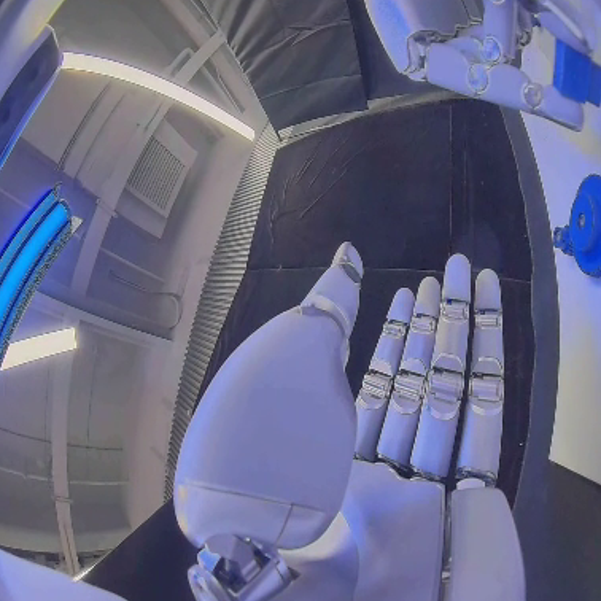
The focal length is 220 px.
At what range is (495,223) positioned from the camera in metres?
0.52

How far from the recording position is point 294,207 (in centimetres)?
117.4

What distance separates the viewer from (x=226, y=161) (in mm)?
2065

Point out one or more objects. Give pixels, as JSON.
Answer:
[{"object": "blue gear", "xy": [593, 223]}]

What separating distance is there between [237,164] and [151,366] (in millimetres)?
1636

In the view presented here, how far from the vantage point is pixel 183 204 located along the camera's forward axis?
1.99 meters

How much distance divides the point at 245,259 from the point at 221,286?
0.812 feet

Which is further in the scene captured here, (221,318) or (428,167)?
(221,318)

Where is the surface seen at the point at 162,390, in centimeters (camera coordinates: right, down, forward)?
(-117.7, 56.1, 158.1)

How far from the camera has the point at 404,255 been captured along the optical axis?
2.338 ft

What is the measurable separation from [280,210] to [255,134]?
1.22 meters

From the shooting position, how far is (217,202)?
6.179 ft

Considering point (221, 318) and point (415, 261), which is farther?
point (221, 318)

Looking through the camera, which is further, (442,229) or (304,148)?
(304,148)

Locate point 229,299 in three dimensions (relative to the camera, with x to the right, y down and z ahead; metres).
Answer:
(-0.449, -0.010, 1.353)

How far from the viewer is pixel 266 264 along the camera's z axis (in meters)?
1.19

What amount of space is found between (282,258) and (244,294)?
297mm

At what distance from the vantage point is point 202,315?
1.52 metres
